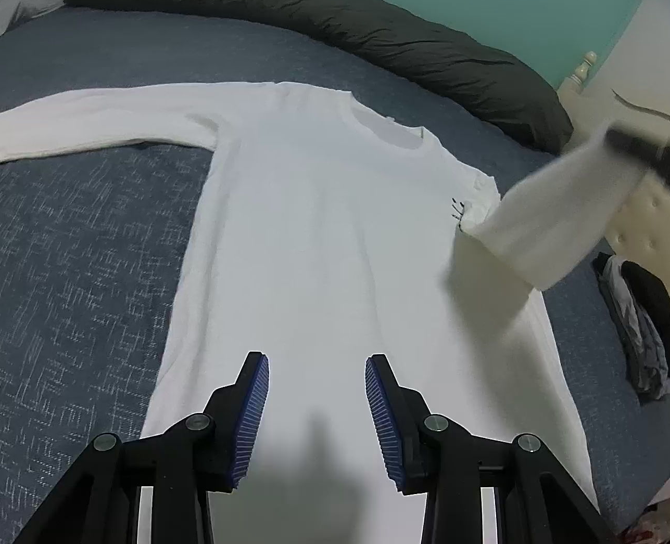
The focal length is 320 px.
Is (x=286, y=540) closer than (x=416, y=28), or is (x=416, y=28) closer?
(x=286, y=540)

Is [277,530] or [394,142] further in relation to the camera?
[394,142]

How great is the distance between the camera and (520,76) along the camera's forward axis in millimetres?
749

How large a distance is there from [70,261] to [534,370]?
19.46 inches

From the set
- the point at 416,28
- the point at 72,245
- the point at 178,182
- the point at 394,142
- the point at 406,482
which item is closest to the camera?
the point at 406,482

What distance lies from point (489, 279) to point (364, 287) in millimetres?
193

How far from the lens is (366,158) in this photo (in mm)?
417

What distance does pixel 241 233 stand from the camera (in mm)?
271

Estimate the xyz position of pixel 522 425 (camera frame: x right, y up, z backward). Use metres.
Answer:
(0.210, -0.165, -0.279)

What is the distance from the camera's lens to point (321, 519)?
0.170 meters

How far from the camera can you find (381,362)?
0.109 metres

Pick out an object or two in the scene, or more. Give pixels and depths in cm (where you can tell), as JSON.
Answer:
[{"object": "cream tufted headboard", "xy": [664, 234]}, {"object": "long dark bolster", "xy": [315, 10], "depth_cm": 63.0}, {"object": "bed", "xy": [28, 260]}, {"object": "white long-sleeved shirt", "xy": [315, 244], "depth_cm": 29.8}]

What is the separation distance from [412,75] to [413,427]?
2.899 ft

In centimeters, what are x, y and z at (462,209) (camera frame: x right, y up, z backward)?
(19.0, 9.3, -44.8)

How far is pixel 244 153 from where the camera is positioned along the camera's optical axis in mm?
326

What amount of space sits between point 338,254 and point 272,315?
0.094 m

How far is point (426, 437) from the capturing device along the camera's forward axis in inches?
2.88

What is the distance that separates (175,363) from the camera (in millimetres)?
191
